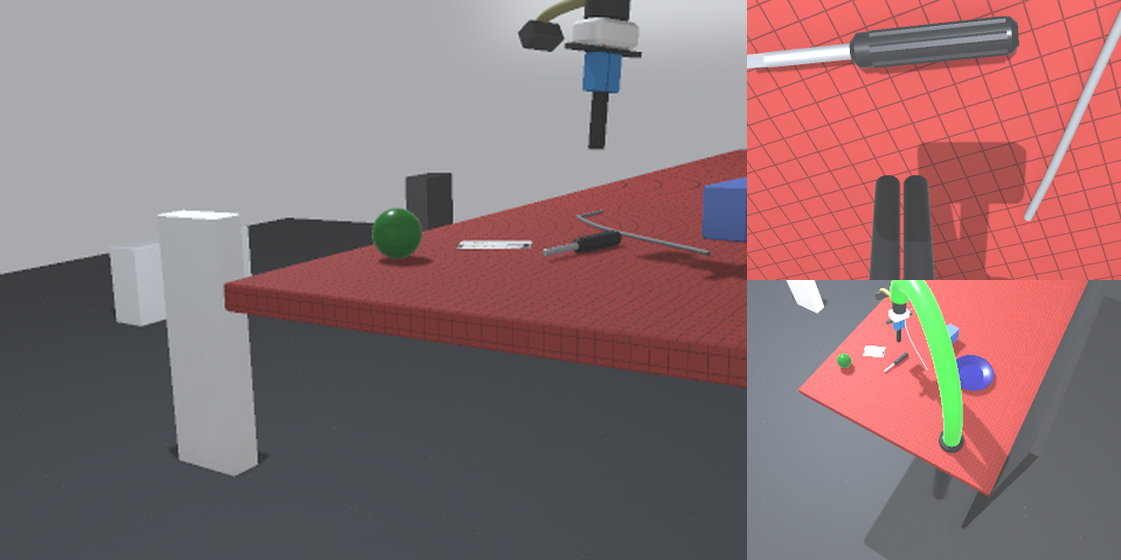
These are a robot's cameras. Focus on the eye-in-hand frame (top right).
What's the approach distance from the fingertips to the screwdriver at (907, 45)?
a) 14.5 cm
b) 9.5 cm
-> b
